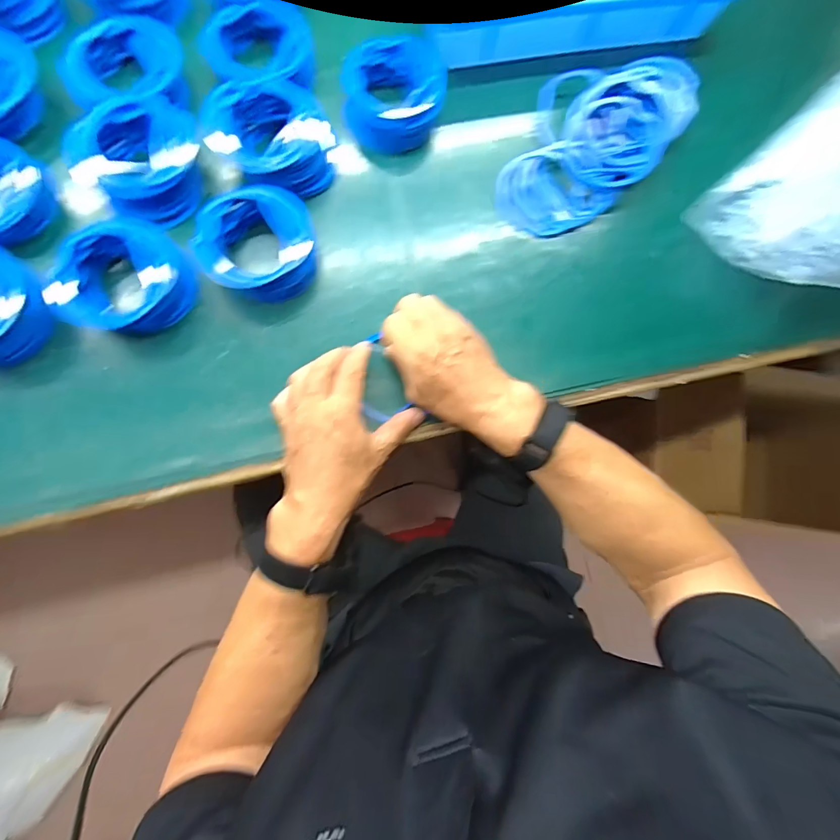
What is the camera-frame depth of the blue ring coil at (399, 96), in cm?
42.7
